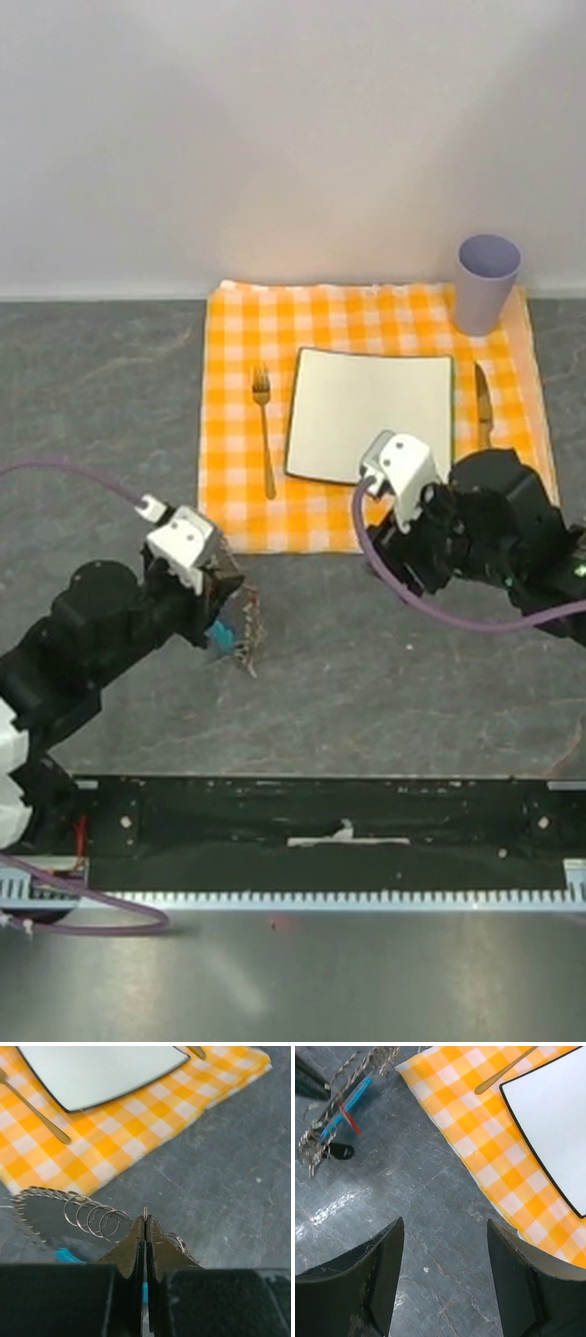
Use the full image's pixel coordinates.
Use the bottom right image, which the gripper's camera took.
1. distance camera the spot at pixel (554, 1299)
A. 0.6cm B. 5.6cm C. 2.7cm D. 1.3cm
B
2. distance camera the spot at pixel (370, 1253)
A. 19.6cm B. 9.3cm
B
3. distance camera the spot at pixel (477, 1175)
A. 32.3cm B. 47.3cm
A
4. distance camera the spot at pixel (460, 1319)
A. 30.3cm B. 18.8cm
A
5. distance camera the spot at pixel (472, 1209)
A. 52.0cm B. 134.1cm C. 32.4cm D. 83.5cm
C
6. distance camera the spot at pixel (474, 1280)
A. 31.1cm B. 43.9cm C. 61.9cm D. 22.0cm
A
